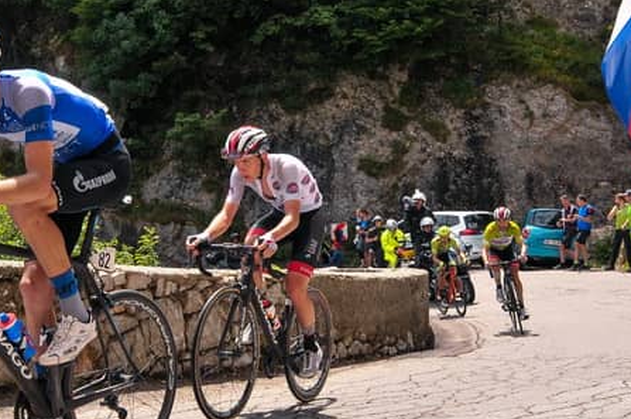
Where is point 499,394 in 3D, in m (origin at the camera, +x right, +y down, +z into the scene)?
(1.41, 1.42, 7.48)

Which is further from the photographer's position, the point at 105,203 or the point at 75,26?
the point at 75,26

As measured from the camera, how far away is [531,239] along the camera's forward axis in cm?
2981

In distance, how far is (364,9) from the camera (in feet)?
110

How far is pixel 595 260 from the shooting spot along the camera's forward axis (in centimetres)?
2975

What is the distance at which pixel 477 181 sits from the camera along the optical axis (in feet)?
110

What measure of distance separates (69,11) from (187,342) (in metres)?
29.9

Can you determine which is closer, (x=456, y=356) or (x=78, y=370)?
(x=78, y=370)

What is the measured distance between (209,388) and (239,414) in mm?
292

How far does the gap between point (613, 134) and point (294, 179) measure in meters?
28.9

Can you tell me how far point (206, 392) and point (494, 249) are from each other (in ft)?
24.6

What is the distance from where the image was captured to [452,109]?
3433 centimetres

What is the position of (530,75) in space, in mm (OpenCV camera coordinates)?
(7659, -4788, 34695)

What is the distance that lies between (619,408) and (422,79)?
2881 centimetres

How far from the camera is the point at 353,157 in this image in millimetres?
33378

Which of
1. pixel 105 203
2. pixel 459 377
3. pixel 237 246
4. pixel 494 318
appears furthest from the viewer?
pixel 494 318

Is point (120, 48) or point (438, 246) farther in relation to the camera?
point (120, 48)

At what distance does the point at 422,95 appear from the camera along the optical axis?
113 feet

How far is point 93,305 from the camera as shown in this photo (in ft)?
17.1

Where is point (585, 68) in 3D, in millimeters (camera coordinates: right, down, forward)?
(9746, -5104, 35148)

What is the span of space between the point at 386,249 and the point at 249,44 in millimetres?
15904

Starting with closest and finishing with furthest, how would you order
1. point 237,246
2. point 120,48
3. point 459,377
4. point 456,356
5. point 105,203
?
point 105,203 → point 237,246 → point 459,377 → point 456,356 → point 120,48

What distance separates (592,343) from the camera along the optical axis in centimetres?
1075
